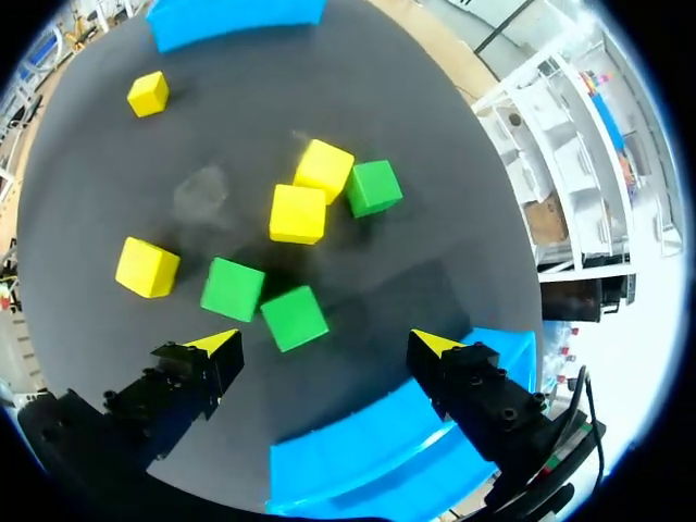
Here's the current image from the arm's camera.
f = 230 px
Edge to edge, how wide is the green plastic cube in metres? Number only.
0.030
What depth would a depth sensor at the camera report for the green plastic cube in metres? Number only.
0.119
